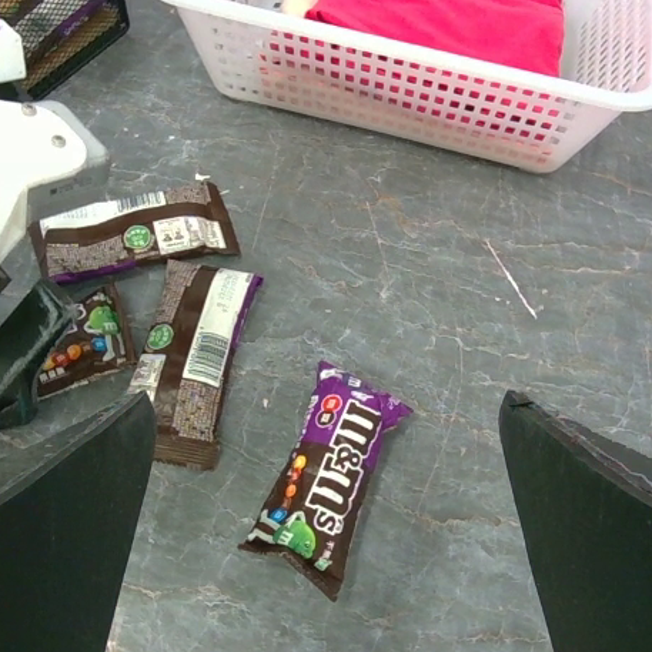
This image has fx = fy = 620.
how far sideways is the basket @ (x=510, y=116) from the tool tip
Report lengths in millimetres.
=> Right by 118mm.
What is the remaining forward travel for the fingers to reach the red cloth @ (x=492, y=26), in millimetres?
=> 399mm.
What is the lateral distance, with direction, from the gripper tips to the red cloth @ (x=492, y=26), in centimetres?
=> Right by 12.4cm.
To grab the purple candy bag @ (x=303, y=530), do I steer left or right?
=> Left.
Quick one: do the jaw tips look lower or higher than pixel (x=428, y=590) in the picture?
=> Higher.
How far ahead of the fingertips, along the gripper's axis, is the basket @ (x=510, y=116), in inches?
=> 11.3in.
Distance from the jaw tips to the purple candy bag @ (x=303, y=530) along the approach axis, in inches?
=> 1.4in.
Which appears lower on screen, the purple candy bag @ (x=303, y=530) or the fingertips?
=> The purple candy bag @ (x=303, y=530).
